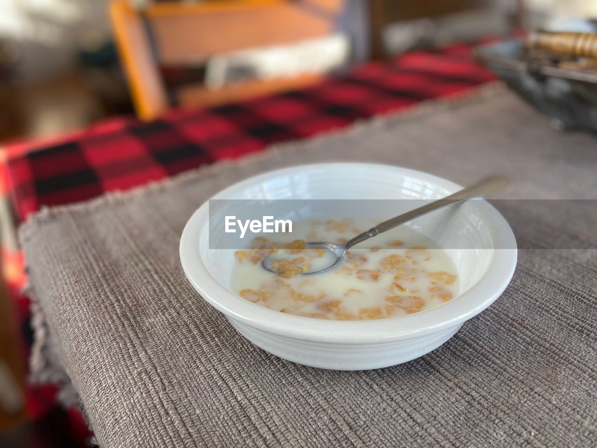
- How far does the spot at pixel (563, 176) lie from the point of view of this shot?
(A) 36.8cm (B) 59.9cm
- (B)
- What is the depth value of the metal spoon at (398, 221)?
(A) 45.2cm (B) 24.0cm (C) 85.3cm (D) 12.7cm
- (A)
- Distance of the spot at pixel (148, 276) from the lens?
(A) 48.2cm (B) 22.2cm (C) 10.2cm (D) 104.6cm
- (A)
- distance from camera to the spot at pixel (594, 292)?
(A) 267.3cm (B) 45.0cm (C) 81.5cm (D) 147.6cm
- (B)
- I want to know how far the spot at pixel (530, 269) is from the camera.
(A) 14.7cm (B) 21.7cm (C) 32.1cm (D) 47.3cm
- (D)
